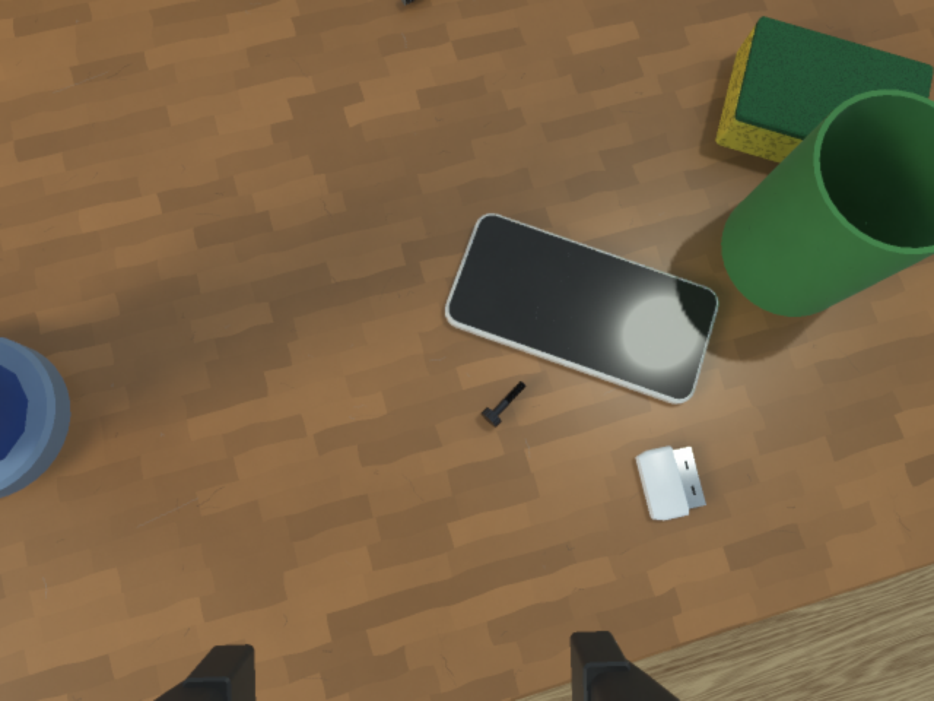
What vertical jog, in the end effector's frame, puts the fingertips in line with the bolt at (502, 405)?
up 36 mm
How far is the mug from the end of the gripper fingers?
406 mm
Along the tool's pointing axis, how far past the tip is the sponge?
298 mm
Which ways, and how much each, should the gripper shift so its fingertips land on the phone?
right 82 mm, up 92 mm, forward 295 mm
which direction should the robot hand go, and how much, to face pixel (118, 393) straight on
left 185 mm, up 43 mm
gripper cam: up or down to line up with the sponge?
up
